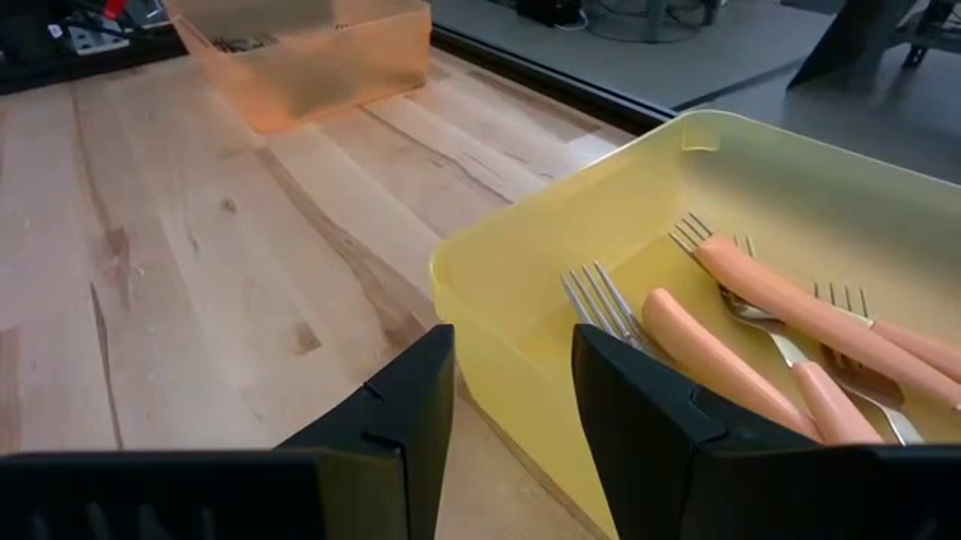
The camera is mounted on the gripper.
tool tip to the pale orange handle located at (692, 345) along axis (cm) ... 8.1
fingertip-to-yellow tray located at (852, 222) distance (cm) ... 20.0
the pale orange handle located at (692, 345) L/R of the fingertips ... right
